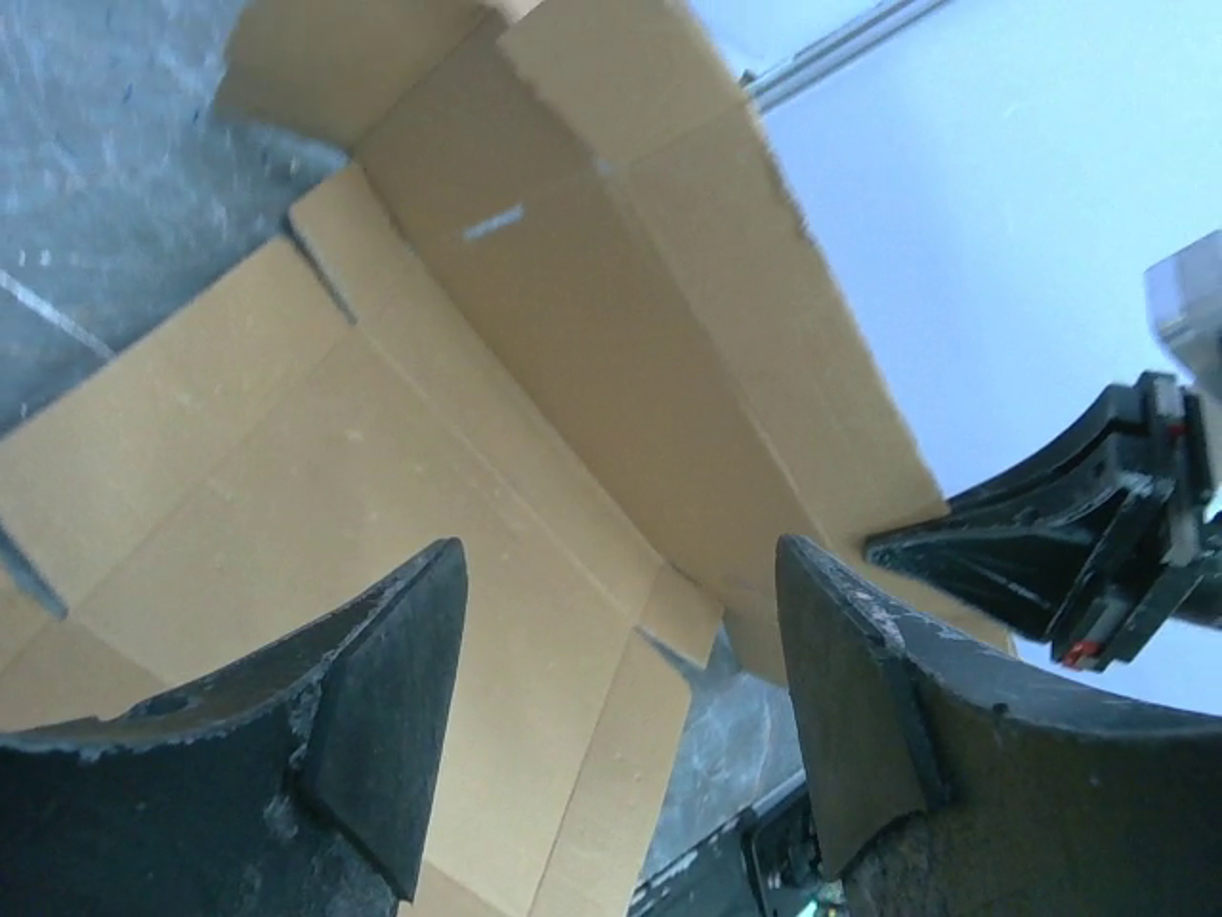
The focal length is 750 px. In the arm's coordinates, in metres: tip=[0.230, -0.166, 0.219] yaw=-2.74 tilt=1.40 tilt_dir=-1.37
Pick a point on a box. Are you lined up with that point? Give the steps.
Box: pixel (548, 335)
Spot straight below the gripper: (180, 665)
Gap right in the image ≈ 0.114 m
Gap up in the image ≈ 0.171 m
Image right, in the arm's axes = (cos(yaw), sin(yaw)) = (cos(-2.74), sin(-2.74)) = (-0.920, -0.391)
Image up, in the arm's axes = (-sin(yaw), cos(yaw)) = (0.391, -0.920)
Move = gap right × image right + gap up × image up = 0.114 × (-0.920, -0.391) + 0.171 × (0.391, -0.920) = (-0.038, -0.202) m
Target = tip + move = (0.230, -0.166) + (-0.038, -0.202) = (0.192, -0.368) m
Distance to move = √((-0.038)² + (-0.202)²) = 0.206 m
Lined up (within 0.02 m)? 0.206 ≥ 0.02, so no
